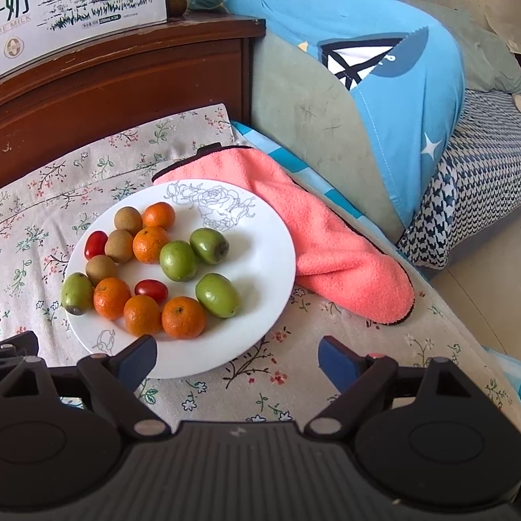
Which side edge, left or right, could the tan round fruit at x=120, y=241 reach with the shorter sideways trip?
left
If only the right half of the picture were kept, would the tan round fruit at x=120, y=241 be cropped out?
yes
